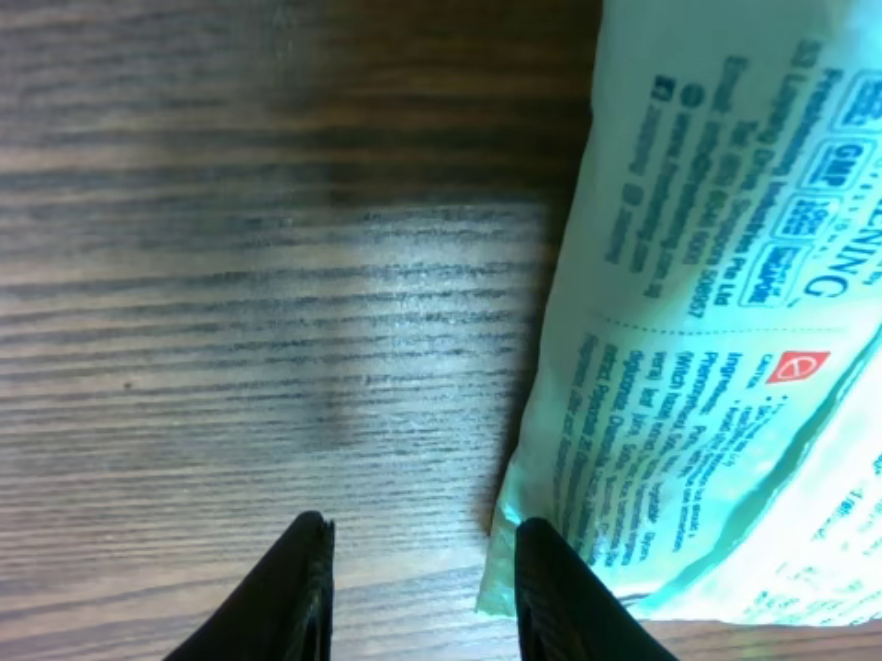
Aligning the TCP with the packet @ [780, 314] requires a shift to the right.
